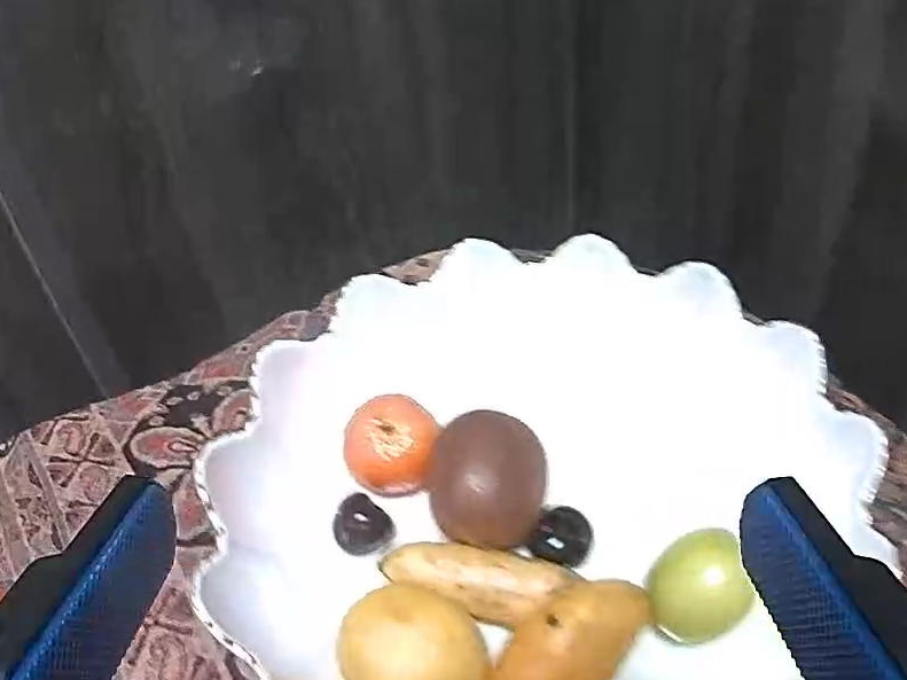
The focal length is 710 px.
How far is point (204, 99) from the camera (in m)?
0.412
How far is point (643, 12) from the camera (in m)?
0.466
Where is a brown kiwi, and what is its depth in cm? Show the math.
Location: (489, 477)
Edge pixels: (472, 545), (503, 413)
Span in pixels = √((503 - 472)² + (545 - 413)²) = 136 px
Actual span ≈ 5.7 cm
Distance from the camera = focal length · actual span / span in pixels = 710 · 5.7 / 136 = 29.8 cm
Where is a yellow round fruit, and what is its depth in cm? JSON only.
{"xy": [409, 657], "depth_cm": 21.8}
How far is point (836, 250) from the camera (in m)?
0.407
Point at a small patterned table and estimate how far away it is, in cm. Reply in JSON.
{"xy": [28, 514], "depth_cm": 32.8}
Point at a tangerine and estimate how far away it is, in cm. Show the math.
Location: (391, 445)
Edge pixels: (373, 493), (402, 395)
Span in pixels = √((402 - 373)² + (493 - 395)²) = 102 px
Actual span ≈ 4.8 cm
Distance from the camera = focal length · actual span / span in pixels = 710 · 4.8 / 102 = 33.4 cm
